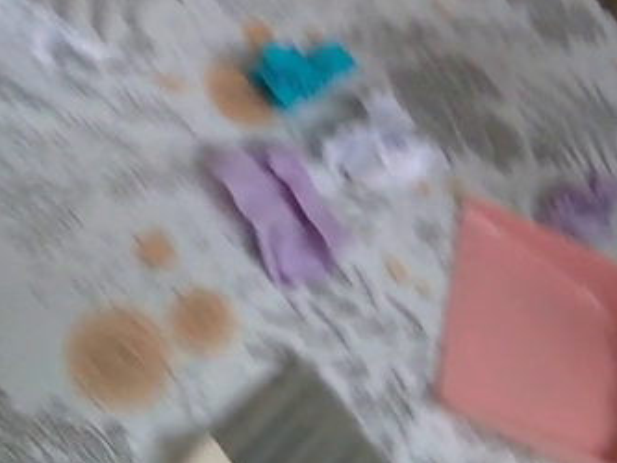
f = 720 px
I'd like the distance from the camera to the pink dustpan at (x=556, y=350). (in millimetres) 404 mm
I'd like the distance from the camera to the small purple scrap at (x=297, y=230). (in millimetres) 352 mm
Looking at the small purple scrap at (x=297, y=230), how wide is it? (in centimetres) 3.9 cm
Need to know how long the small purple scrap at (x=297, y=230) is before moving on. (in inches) 2.9 in
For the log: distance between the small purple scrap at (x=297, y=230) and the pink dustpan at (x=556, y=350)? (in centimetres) 17.4 cm
